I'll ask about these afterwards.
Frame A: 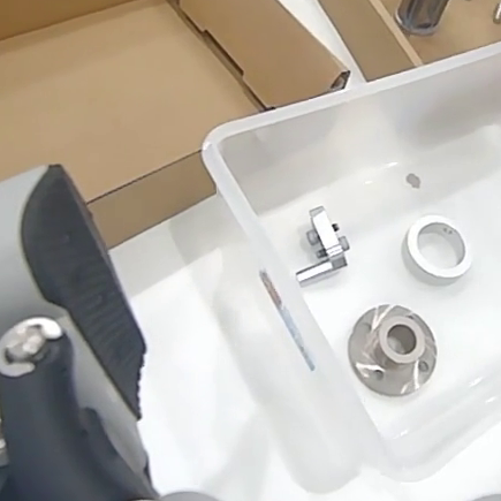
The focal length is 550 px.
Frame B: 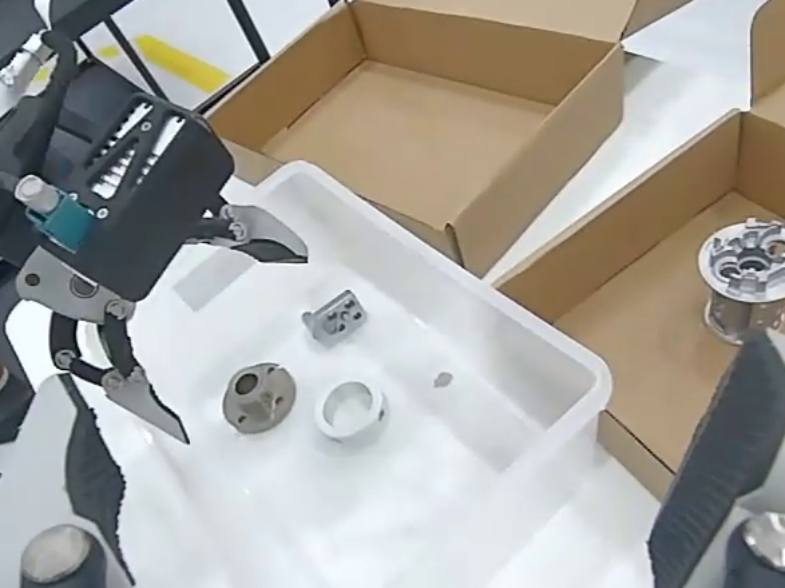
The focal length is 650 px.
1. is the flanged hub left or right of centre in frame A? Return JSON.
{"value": "right"}
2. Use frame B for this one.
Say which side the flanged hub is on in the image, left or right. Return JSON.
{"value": "left"}
